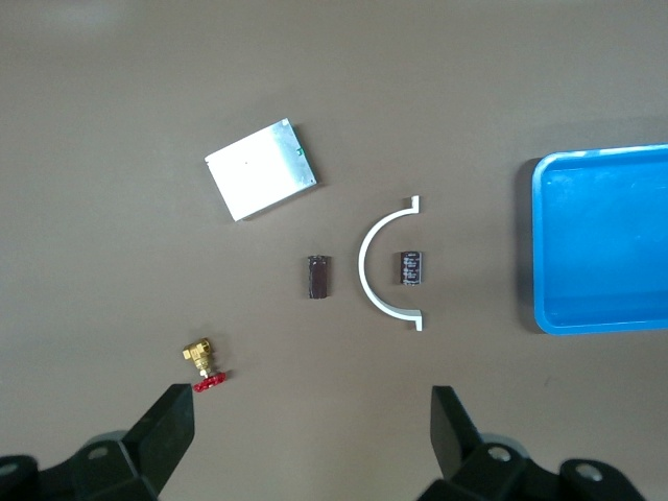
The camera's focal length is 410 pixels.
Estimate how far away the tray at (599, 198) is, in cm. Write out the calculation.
Physical size ≈ 26.1 cm
Opposite edges: (599, 149), (602, 331)
Size in pixels = √((602 − 599)² + (331 − 149)²) = 182 px
Distance = focal length × physical size / size in pixels = 410 × 26.1 / 182 = 58.8 cm
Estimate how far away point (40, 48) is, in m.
0.591
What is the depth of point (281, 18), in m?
0.576
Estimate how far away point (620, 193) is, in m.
0.589
